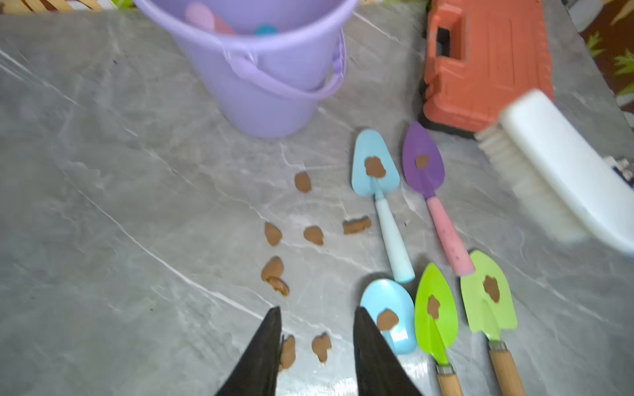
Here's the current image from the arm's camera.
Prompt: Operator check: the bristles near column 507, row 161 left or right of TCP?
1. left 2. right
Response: 2.

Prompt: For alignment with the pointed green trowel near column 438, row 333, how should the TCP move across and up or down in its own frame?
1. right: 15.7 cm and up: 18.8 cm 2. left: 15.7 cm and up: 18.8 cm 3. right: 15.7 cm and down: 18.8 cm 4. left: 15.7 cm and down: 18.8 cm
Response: 3.

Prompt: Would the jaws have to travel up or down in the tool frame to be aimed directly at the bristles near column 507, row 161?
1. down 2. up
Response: 2.

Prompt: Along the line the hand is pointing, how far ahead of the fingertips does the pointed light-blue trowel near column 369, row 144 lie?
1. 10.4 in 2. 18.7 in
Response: 1.

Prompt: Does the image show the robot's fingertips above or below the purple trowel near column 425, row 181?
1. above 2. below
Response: 2.

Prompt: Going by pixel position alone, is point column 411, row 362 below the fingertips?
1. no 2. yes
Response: 2.

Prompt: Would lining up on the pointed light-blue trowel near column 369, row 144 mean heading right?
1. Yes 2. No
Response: 1.

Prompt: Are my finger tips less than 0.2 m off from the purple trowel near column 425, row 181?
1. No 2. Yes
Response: 1.

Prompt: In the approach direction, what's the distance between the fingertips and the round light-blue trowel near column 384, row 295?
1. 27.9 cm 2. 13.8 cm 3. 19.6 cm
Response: 2.

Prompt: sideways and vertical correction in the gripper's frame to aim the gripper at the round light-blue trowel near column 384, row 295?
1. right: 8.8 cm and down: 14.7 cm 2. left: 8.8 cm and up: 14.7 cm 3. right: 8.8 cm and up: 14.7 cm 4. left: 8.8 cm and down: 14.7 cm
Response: 1.

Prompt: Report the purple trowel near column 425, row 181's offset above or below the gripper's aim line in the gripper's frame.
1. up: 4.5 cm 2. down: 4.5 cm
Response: 2.

